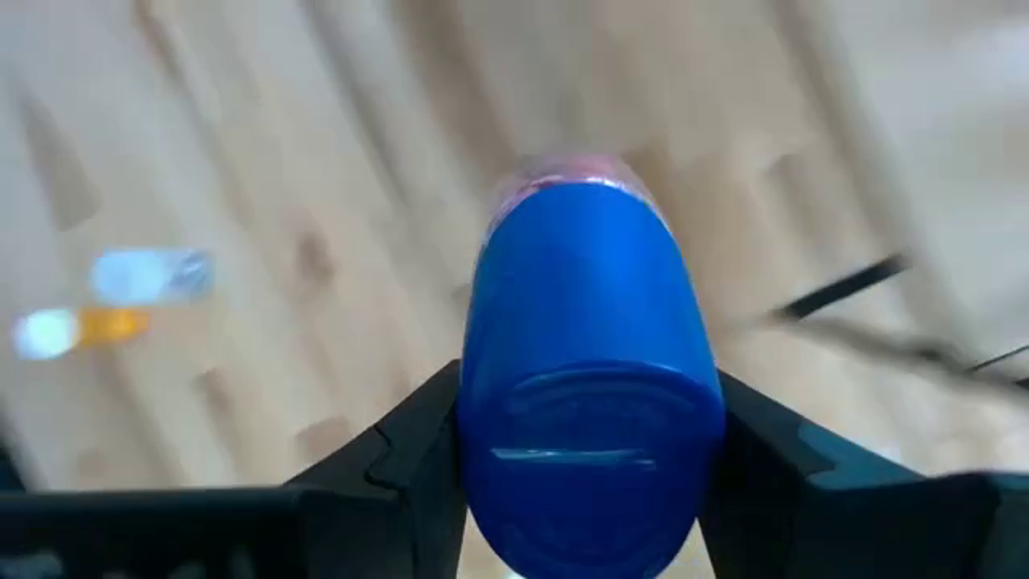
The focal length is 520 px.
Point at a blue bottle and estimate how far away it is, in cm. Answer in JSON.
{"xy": [590, 409], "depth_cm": 7.3}
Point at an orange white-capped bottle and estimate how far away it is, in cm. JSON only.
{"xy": [58, 330], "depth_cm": 28.7}
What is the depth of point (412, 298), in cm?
34.2
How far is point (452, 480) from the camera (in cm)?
8.1
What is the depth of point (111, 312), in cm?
34.0
